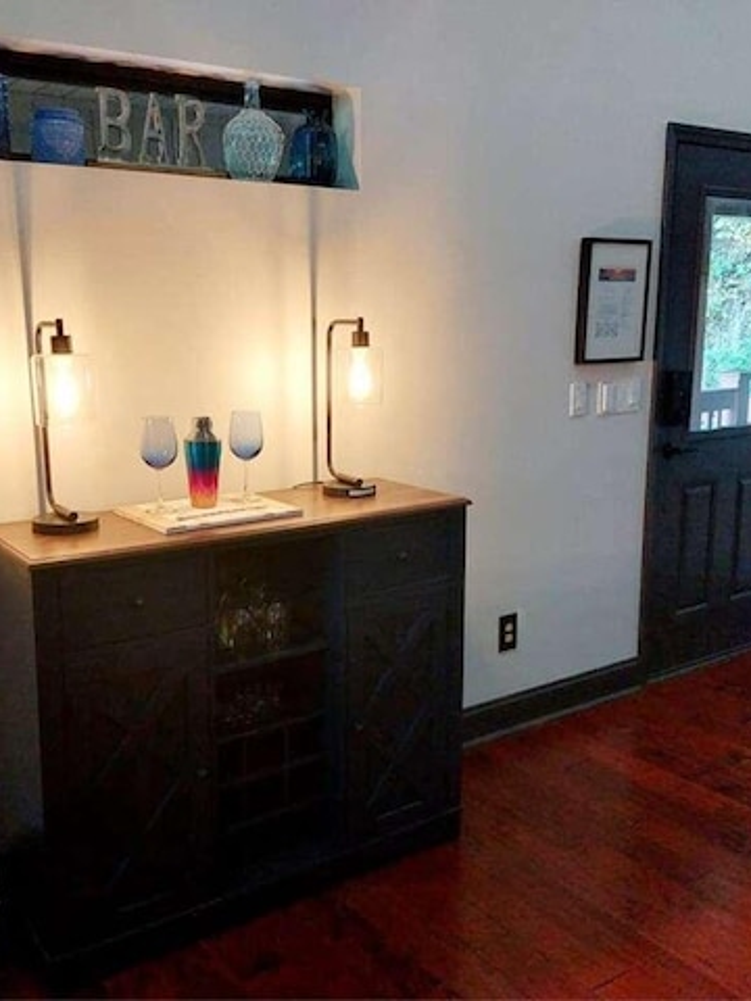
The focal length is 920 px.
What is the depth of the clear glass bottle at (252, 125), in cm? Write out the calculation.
Edges: (253, 80), (253, 181)
Physical size ≈ 26.1 cm
Size in the image = 181 − 80 = 101 px
Distance = focal length × physical size / size in the image = 920 × 26.1 / 101 = 237.7 cm
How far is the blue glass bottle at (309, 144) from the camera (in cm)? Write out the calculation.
Edges: (313, 111), (313, 185)
Physical size ≈ 20.3 cm
Size in the image = 185 − 111 = 74 px
Distance = focal length × physical size / size in the image = 920 × 20.3 / 74 = 252.4 cm
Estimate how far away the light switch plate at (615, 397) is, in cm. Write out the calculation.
Edges: (594, 396), (642, 396)
Physical size ≈ 16.9 cm
Size in the image = 642 − 594 = 48 px
Distance = focal length × physical size / size in the image = 920 × 16.9 / 48 = 323.9 cm
